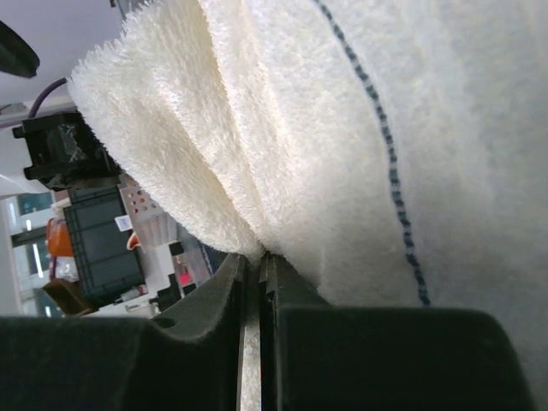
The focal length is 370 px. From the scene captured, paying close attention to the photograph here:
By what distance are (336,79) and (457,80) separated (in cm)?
2.7

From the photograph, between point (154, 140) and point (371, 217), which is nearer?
point (371, 217)

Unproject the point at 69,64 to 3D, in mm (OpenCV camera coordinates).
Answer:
(-376, -259, 684)

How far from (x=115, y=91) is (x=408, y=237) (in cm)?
9.5

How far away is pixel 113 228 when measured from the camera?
225.1 cm

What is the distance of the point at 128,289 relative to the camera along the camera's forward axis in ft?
7.036

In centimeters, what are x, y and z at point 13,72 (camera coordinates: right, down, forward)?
(-8.2, -4.2, 11.6)

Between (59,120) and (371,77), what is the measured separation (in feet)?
1.353

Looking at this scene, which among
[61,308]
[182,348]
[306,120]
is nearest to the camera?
[182,348]

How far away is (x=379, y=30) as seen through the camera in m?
0.072

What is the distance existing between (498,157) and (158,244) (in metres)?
0.832

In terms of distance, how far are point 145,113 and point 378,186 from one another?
0.256 feet

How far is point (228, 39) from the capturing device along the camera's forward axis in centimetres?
10.0

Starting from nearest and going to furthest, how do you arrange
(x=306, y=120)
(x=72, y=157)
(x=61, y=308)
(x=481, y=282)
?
1. (x=481, y=282)
2. (x=306, y=120)
3. (x=72, y=157)
4. (x=61, y=308)

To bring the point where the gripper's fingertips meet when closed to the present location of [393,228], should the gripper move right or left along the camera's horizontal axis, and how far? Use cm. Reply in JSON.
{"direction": "right", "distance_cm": 3.3}

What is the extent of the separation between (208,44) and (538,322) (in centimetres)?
10.3

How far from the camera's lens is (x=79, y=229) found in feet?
7.275

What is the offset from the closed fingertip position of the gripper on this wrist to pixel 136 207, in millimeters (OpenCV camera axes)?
(-232, -15, 497)

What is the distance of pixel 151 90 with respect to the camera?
0.113 meters

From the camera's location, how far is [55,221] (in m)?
2.293

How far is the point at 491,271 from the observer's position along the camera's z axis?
6.8 centimetres

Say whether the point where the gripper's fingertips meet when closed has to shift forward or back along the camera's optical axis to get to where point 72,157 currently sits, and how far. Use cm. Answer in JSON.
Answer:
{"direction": "forward", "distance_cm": 24.7}

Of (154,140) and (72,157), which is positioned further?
(72,157)

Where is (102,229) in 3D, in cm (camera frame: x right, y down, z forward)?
(-103.3, 14.2, 223.7)

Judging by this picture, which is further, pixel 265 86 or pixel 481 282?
pixel 265 86

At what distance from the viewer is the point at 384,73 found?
0.242 ft

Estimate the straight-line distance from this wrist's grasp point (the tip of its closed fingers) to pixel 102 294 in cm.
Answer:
221.3
